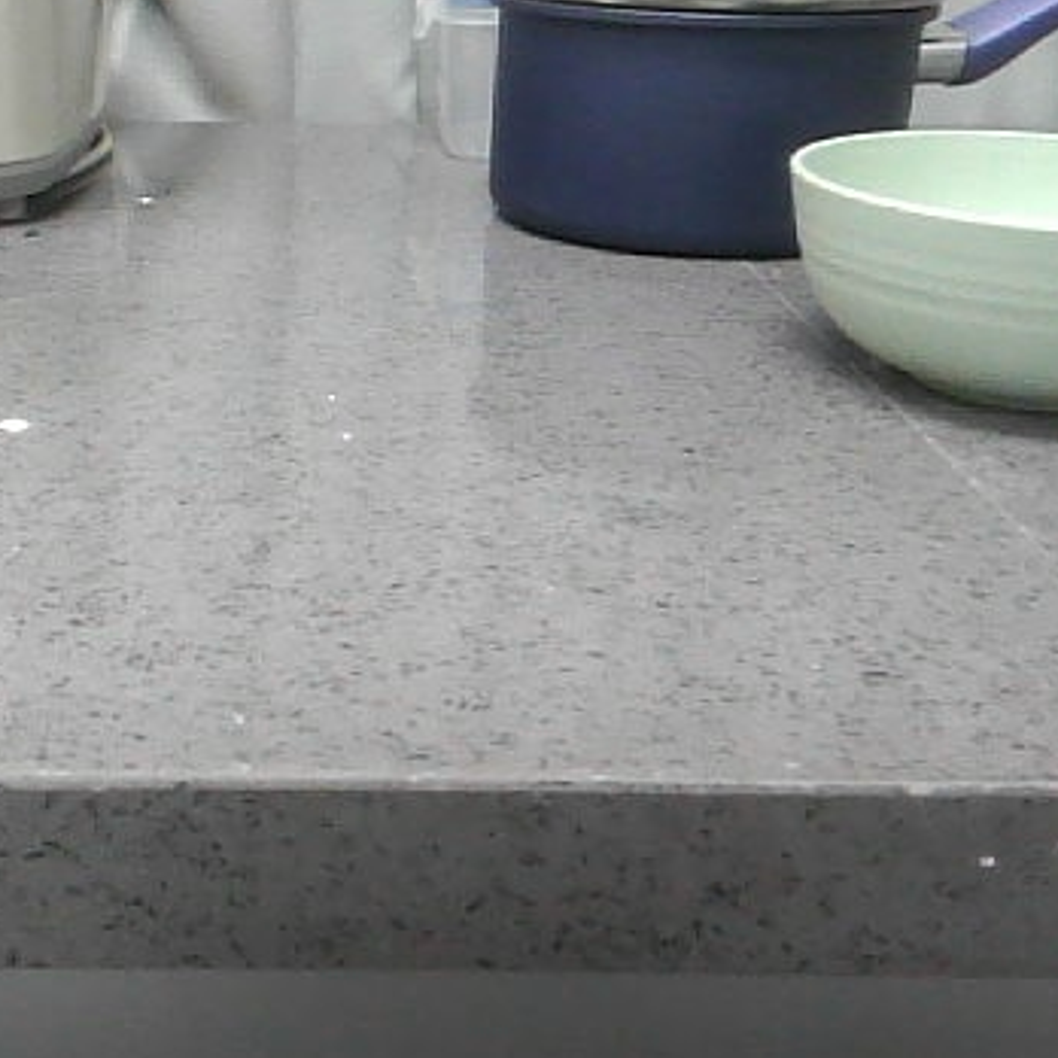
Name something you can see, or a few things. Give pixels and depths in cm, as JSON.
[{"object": "green bowl", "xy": [1010, 269], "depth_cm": 35.5}, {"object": "dark blue saucepan", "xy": [627, 132], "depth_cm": 53.3}]
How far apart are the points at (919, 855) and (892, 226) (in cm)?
18.4
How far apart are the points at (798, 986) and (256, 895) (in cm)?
11.0
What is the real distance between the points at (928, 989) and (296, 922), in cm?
12.5
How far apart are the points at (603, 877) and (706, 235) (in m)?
0.345
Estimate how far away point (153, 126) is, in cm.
88.9
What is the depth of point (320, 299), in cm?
85.9
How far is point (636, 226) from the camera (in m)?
0.543
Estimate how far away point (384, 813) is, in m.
0.246
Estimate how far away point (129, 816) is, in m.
0.246
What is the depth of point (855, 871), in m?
0.250
